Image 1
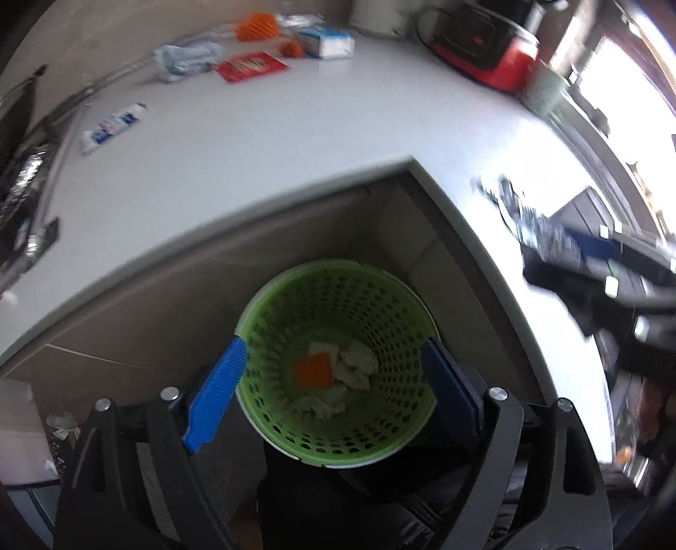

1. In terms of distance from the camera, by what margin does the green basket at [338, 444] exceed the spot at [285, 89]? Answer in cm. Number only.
4.6
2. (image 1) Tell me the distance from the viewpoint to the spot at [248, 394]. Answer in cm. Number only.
27.8
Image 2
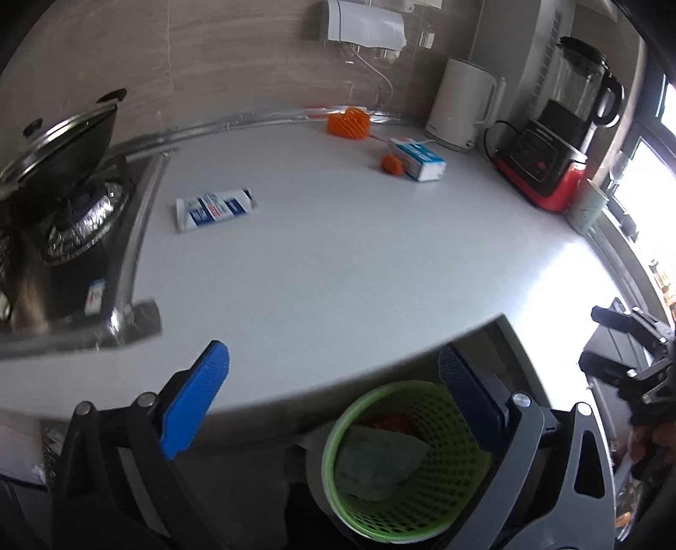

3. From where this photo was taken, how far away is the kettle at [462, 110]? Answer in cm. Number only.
49.6
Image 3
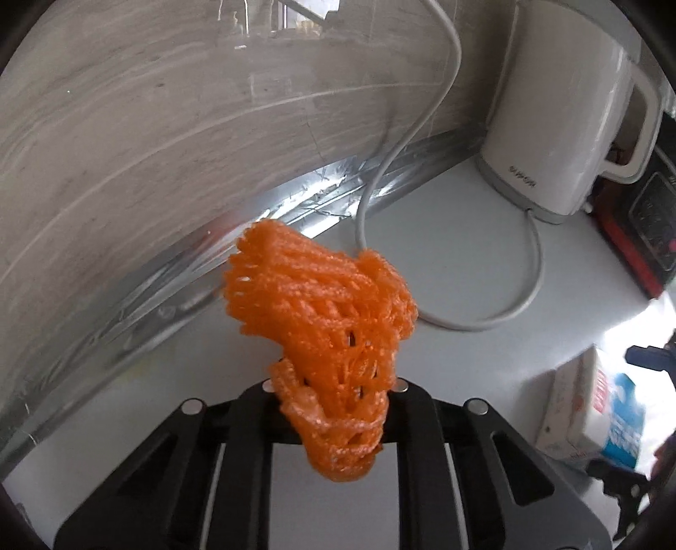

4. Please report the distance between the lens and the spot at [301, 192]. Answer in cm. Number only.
16.8
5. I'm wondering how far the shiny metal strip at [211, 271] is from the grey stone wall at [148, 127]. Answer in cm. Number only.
9.2
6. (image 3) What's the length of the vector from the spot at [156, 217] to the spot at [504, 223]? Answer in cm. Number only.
28.0
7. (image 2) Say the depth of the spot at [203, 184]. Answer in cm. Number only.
36.7
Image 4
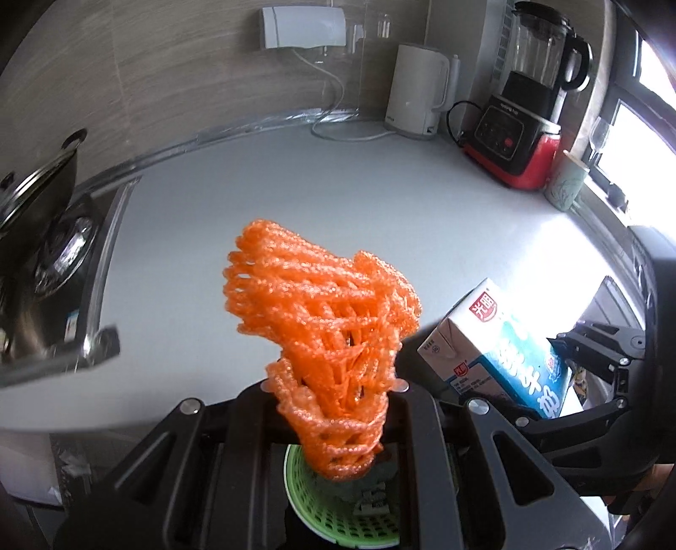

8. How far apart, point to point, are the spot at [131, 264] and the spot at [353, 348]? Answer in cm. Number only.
37.1
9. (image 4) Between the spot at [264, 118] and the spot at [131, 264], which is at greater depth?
spot at [264, 118]
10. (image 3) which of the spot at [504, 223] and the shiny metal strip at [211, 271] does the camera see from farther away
spot at [504, 223]
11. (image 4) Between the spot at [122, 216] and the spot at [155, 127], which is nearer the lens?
spot at [122, 216]
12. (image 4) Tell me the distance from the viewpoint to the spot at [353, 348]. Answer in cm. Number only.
7.7
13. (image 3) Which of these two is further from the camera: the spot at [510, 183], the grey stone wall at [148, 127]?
spot at [510, 183]
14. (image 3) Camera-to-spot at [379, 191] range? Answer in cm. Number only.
21.0
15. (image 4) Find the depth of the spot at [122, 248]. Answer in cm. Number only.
31.2
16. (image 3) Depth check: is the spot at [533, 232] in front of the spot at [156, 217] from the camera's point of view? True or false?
false
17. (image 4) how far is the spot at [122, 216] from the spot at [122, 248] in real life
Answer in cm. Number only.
10.6
